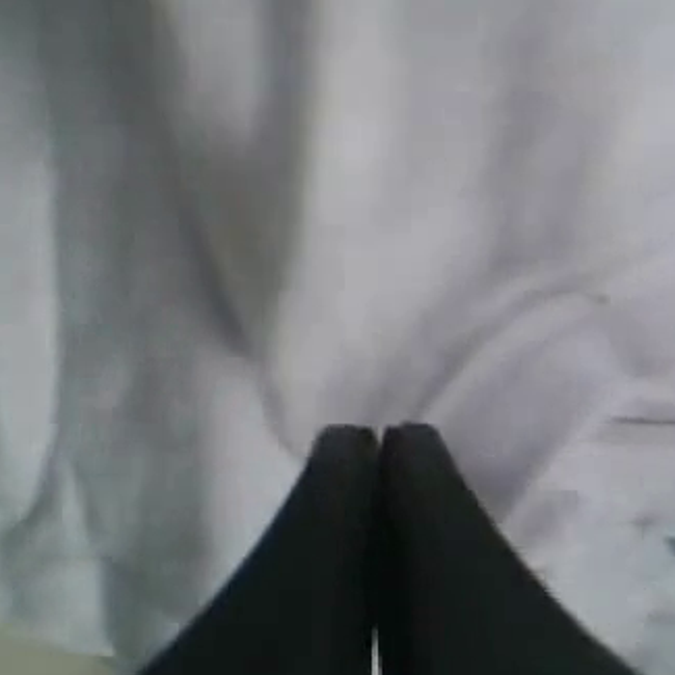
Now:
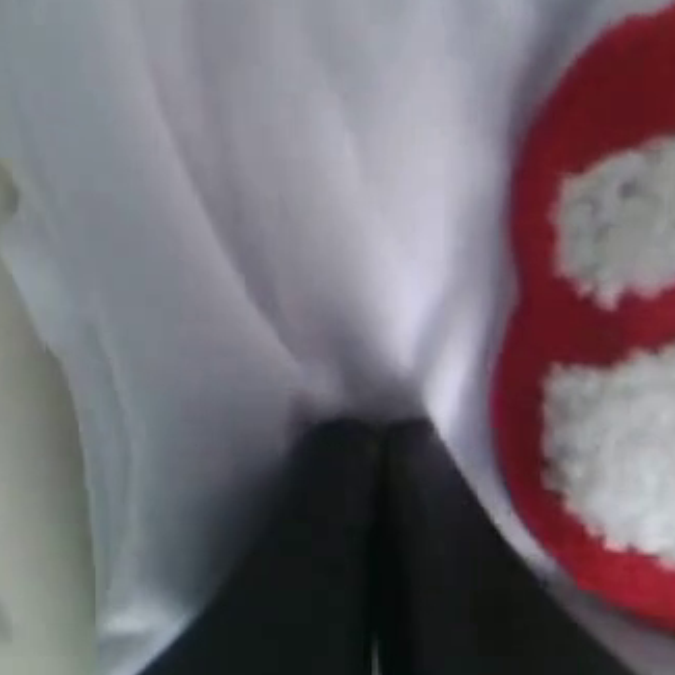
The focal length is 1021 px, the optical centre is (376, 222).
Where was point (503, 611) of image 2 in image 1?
on the gripper
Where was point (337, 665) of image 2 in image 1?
on the gripper
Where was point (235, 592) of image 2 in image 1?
on the gripper
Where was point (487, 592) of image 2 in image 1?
on the gripper
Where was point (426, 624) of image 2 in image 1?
on the gripper
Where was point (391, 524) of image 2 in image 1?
on the gripper
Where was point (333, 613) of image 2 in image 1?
on the gripper
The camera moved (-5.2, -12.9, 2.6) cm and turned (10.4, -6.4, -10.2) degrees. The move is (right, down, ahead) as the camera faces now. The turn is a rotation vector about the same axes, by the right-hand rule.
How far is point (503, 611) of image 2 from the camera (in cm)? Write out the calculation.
In image 1: it moves with the camera, so can't triangulate
Depth by eye ≈ 7.8 cm
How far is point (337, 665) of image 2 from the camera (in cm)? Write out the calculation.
In image 1: it moves with the camera, so can't triangulate
Depth by eye ≈ 7.2 cm
